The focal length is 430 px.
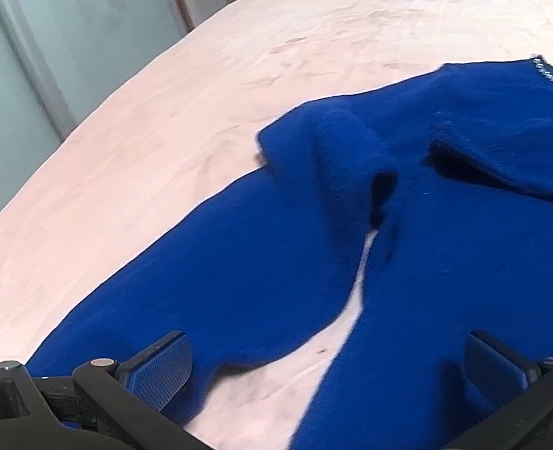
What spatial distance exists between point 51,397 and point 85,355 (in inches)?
5.18

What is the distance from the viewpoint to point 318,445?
146mm

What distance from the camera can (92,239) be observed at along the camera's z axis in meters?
0.300

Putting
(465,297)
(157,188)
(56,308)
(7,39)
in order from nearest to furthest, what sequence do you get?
(465,297)
(56,308)
(157,188)
(7,39)

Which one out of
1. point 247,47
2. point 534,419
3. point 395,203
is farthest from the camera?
point 247,47

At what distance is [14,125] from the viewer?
0.788 metres

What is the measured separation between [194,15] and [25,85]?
865 millimetres

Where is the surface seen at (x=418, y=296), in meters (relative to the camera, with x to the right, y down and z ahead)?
(0.063, 0.032, 0.182)

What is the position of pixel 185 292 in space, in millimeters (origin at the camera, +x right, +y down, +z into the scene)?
(-50, 36, 228)

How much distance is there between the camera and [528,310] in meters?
0.164

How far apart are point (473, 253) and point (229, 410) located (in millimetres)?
137

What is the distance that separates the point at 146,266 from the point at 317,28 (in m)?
0.387

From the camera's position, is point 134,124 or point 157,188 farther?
point 134,124

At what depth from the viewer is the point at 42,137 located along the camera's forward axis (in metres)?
0.867

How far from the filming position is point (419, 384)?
155mm

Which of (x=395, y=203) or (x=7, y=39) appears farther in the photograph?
(x=7, y=39)

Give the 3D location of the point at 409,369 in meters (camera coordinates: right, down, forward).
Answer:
(0.052, 0.058, 0.160)

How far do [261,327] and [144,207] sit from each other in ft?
0.509

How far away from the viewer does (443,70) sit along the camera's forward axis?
33.1 cm

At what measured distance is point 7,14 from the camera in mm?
702

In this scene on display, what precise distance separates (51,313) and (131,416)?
21.8cm

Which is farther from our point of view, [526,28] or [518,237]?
[526,28]

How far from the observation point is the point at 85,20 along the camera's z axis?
3.166 feet
